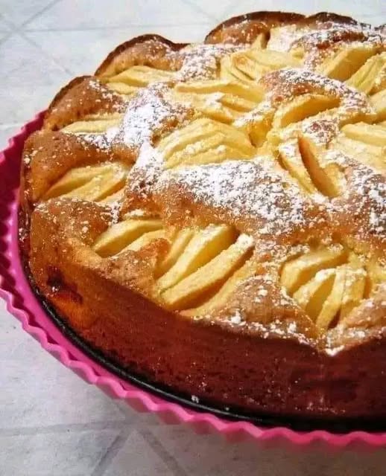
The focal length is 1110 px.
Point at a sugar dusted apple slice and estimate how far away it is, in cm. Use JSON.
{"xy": [205, 143], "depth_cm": 66.4}
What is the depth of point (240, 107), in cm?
69.9
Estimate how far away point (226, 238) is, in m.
0.625
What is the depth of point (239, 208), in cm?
62.5
